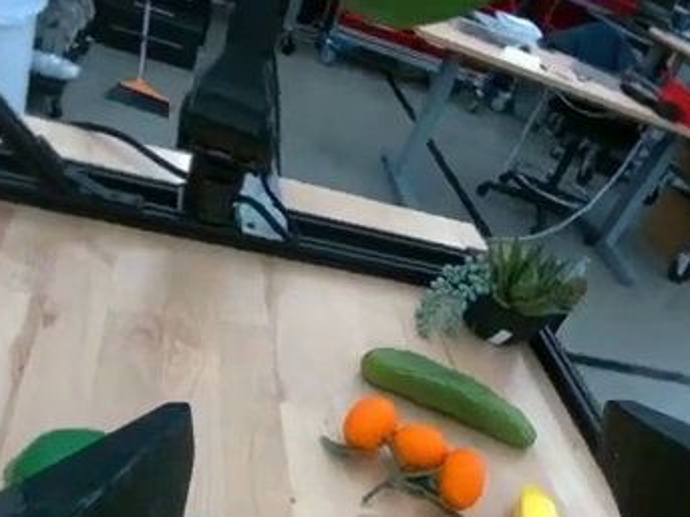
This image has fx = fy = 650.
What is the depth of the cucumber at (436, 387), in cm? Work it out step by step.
Actual size ≈ 15.9 cm
Edges: (365, 357), (533, 429)
Size in the image = sqrt((533 - 365)^2 + (429 - 357)^2) = 183 px
Distance from the camera = focal length * actual size / size in the image = 650 * 15.9 / 183 = 56.5 cm
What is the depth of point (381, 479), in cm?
48.7
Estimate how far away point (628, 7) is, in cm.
439.5
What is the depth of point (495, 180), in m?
3.459
